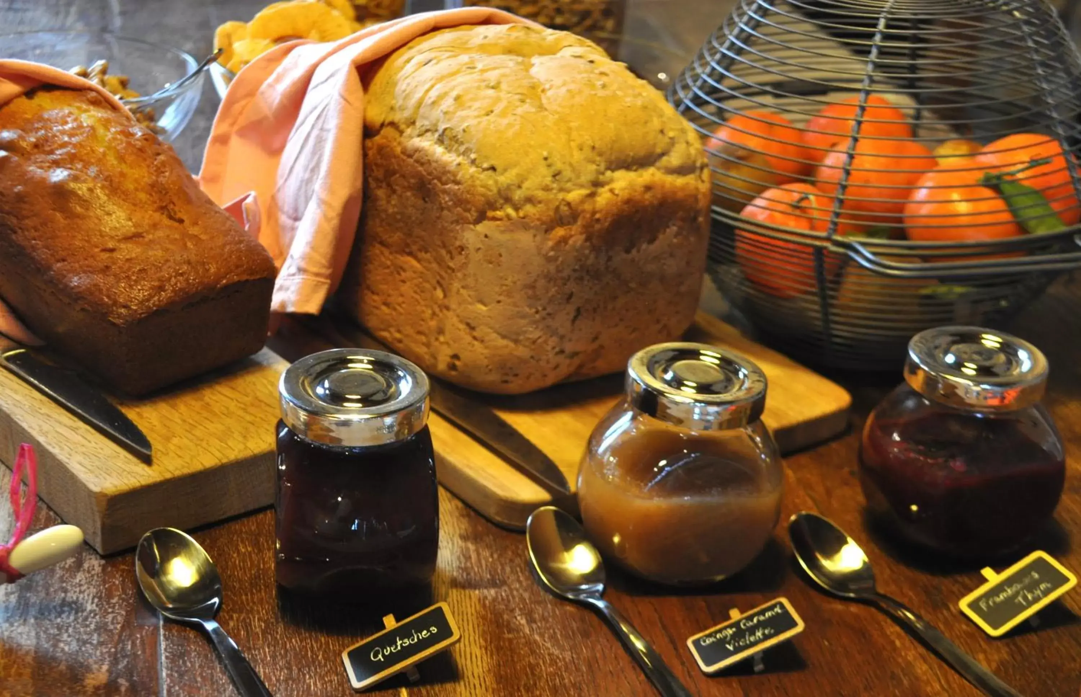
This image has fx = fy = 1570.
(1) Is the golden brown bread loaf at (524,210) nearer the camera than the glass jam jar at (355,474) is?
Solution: no
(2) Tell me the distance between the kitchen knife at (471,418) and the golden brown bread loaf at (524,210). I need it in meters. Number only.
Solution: 0.106
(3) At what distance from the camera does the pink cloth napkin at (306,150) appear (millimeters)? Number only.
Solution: 785
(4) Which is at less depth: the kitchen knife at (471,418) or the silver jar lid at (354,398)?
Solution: silver jar lid
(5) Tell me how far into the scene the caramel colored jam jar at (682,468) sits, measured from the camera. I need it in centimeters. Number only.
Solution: 63.9
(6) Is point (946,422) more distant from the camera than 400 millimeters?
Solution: yes
